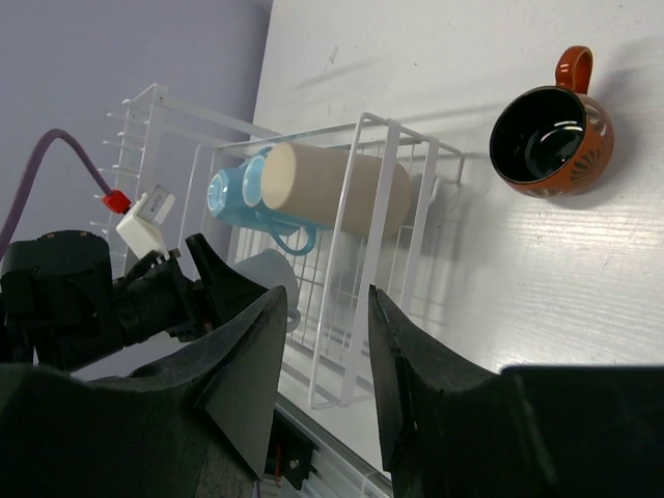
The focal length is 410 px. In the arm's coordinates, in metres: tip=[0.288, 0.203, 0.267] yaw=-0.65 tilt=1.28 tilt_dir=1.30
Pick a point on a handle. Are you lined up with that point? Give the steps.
Handle: at (575, 64)
Where the gripper would land if it went straight down: (602, 318)
Error right in the picture ≈ 0.026 m, after correcting for the viewing angle (in raw pixels, the point is left of the landing spot)
Error up in the picture ≈ 0.174 m
Picture right, in the arm's axes = (cos(yaw), sin(yaw)) = (cos(-0.65), sin(-0.65)) = (0.796, -0.605)
Picture up, in the arm's axes = (-sin(yaw), cos(yaw)) = (0.605, 0.796)
Move = error right × picture right + error up × picture up = 0.026 × (0.796, -0.605) + 0.174 × (0.605, 0.796) = (0.126, 0.123) m
New position = tip + move = (0.288, 0.203) + (0.126, 0.123) = (0.414, 0.326) m
Length of the move = √(0.126² + 0.123²) = 0.176 m
Lined up (within 0.02 m)? 0.176 ≥ 0.02, so no
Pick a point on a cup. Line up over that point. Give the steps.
Cup: at (552, 137)
Where the gripper would land if it went straight down: (602, 318)
Error right in the picture ≈ -0.010 m
Error up in the picture ≈ 0.144 m
Picture right, in the arm's axes = (cos(yaw), sin(yaw)) = (cos(-0.65), sin(-0.65)) = (0.796, -0.605)
Picture up, in the arm's axes = (-sin(yaw), cos(yaw)) = (0.605, 0.796)
Move = error right × picture right + error up × picture up = -0.010 × (0.796, -0.605) + 0.144 × (0.605, 0.796) = (0.079, 0.121) m
New position = tip + move = (0.288, 0.203) + (0.079, 0.121) = (0.367, 0.324) m
Length of the move = √(0.079² + 0.121²) = 0.145 m
Lined up already (within 0.02 m)? 0.145 ≥ 0.02, so no
